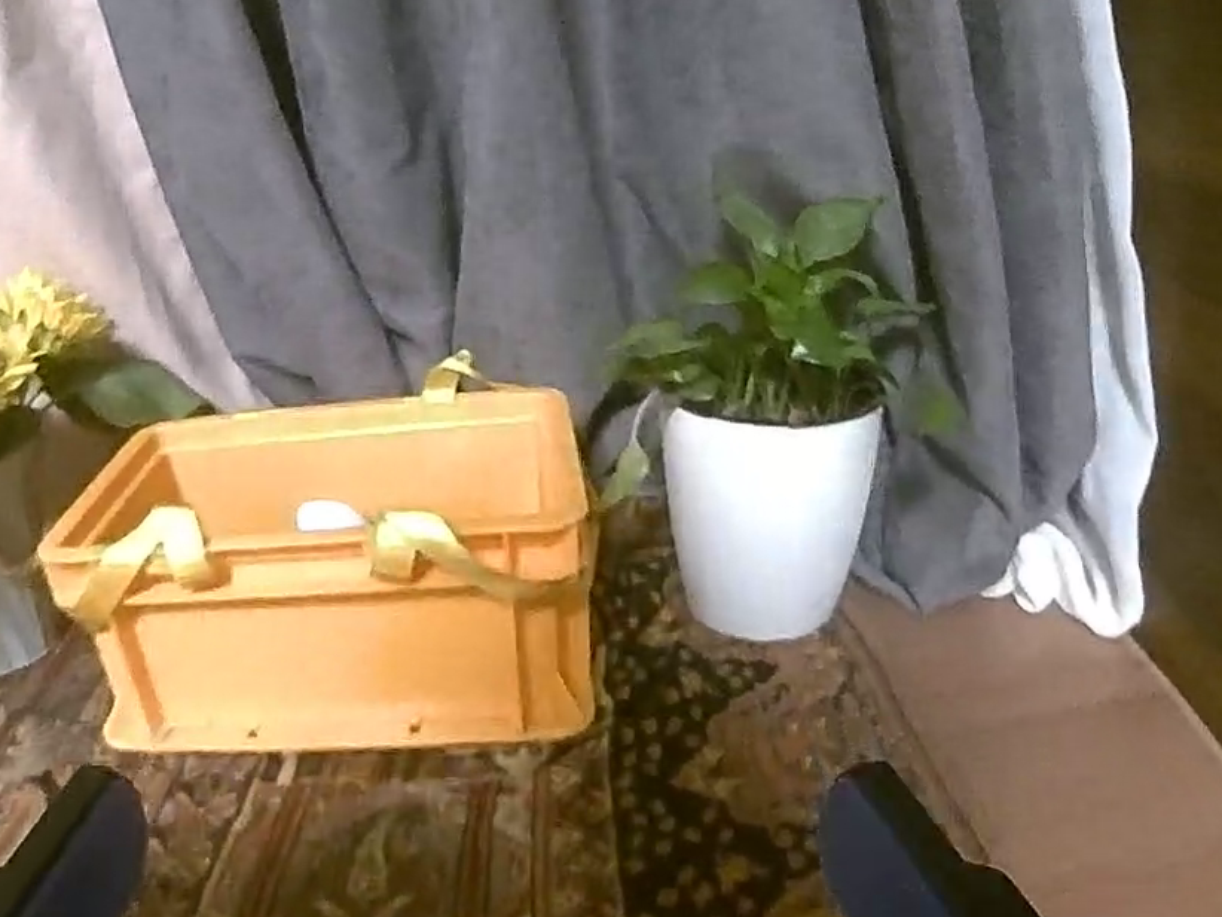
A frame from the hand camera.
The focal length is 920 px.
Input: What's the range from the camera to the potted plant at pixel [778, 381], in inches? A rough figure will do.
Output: 20
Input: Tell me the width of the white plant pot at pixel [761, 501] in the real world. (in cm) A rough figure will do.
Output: 12
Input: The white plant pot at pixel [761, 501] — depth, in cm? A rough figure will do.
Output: 52
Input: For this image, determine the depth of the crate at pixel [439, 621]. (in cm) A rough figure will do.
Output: 47
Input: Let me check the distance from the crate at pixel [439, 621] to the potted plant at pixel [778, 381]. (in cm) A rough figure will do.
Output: 24
